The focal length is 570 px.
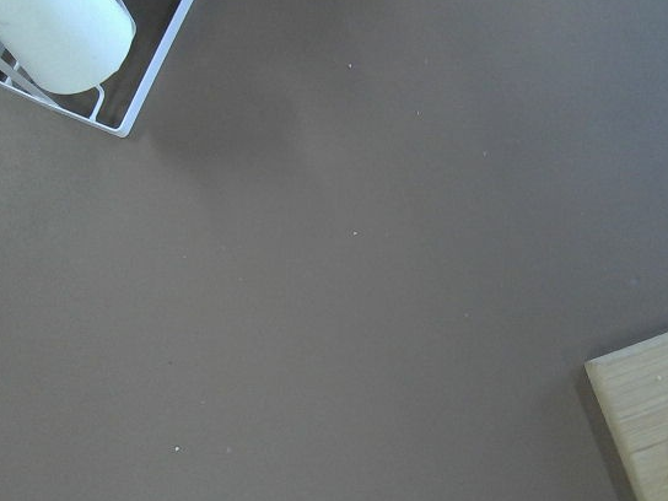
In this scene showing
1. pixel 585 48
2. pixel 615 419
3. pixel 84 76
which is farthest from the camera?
pixel 585 48

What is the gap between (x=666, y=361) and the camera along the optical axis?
414 millimetres

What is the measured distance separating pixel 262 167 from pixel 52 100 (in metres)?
0.19

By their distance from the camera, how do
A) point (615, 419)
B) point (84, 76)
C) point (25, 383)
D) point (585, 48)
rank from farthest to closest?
1. point (585, 48)
2. point (25, 383)
3. point (615, 419)
4. point (84, 76)

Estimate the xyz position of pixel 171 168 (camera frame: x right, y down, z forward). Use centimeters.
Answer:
(-13.3, -6.7, 46.7)

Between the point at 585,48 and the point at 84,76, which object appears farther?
the point at 585,48

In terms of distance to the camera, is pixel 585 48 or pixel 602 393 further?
pixel 585 48

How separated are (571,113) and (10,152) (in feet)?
1.52

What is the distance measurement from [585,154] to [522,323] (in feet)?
0.48

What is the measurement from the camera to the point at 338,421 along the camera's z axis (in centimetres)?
42.3

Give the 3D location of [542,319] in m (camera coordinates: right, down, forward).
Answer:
(0.158, 0.053, 0.434)

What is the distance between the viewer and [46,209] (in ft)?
1.52

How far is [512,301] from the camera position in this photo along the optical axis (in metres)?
0.44

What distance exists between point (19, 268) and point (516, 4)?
46.4 cm

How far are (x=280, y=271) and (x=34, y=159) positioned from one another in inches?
8.96

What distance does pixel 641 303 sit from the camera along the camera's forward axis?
435 millimetres

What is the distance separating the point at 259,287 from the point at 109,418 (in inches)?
5.89

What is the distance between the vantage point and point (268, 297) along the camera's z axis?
0.44 metres

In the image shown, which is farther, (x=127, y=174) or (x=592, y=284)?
(x=127, y=174)

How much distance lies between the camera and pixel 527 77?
0.47m

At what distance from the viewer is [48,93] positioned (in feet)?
1.57

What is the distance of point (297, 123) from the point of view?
0.47 metres

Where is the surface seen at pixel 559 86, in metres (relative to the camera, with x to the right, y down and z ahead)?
(0.184, -0.134, 0.471)
